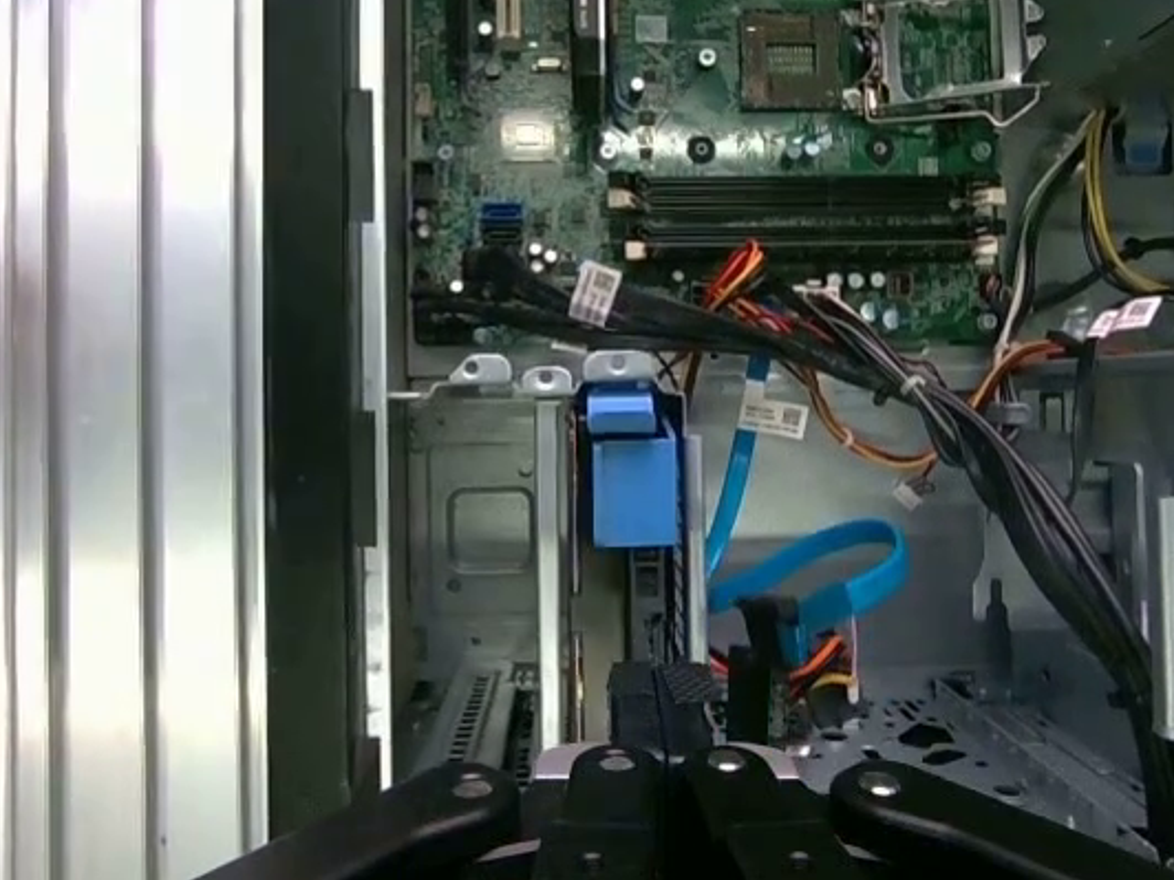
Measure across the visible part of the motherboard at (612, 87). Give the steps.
Real span ≈ 22.9 cm
Edge pixels: (413, 87), (980, 87)
Span in pixels = 980 - 413 = 567 px
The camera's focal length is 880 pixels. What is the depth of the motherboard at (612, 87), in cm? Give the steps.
Depth = focal length * real span / span in pixels = 880 * 22.9 / 567 = 35.5 cm
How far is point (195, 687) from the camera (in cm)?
37.0
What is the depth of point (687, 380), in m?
0.31
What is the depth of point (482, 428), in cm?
37.0
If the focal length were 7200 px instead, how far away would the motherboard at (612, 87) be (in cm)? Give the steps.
Depth = focal length * real span / span in pixels = 7200 * 22.9 / 567 = 290.8 cm
